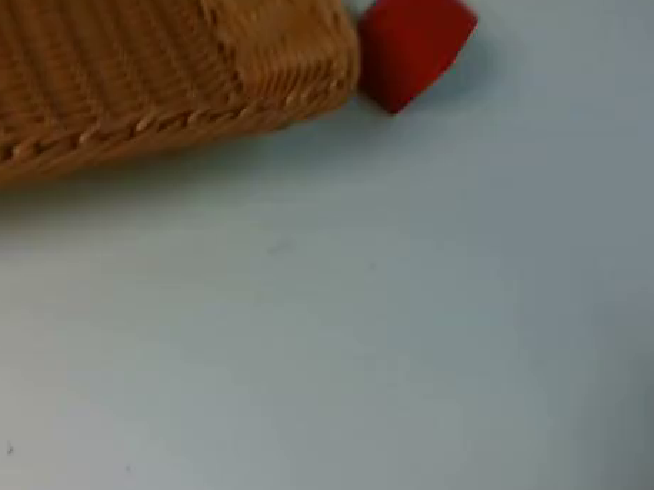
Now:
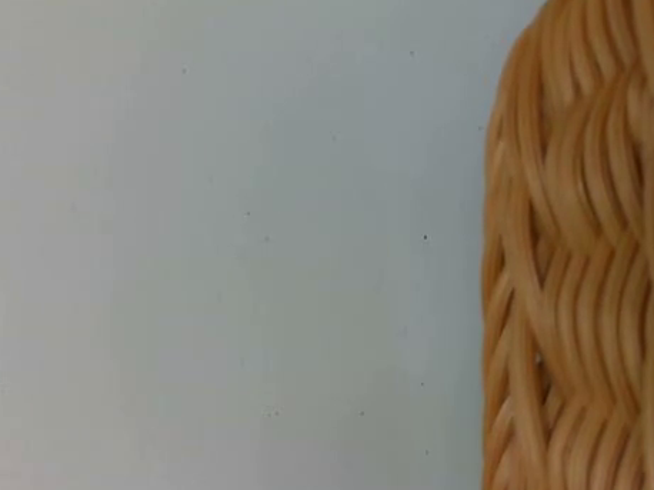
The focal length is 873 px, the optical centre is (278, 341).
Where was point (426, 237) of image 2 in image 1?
out of view
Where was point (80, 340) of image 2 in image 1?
out of view
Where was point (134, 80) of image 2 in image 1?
out of view
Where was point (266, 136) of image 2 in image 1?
out of view
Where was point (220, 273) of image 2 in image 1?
out of view
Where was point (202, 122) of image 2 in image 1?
out of view
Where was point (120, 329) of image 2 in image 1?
out of view
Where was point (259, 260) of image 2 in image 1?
out of view
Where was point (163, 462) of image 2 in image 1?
out of view
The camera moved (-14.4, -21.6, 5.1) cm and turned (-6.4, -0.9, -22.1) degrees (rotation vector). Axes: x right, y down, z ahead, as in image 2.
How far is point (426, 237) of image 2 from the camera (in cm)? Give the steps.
In image 1: out of view, so can't triangulate
Depth by eye ≈ 30.5 cm
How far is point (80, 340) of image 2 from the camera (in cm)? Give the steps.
In image 1: out of view, so can't triangulate
Depth by eye ≈ 24.8 cm
